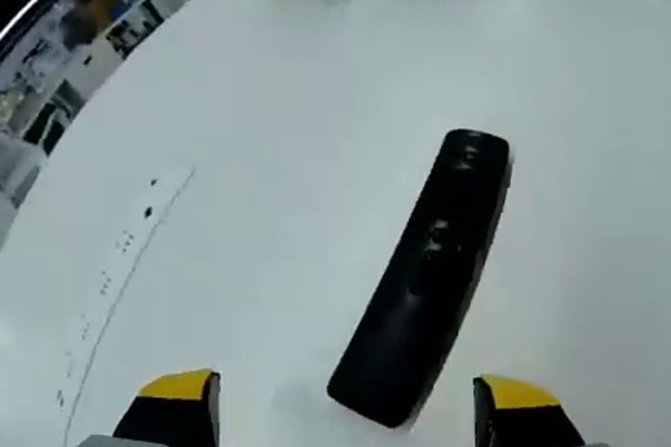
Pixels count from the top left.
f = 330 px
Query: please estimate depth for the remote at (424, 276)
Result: 0.144 metres
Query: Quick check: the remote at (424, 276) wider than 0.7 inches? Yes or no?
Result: Yes
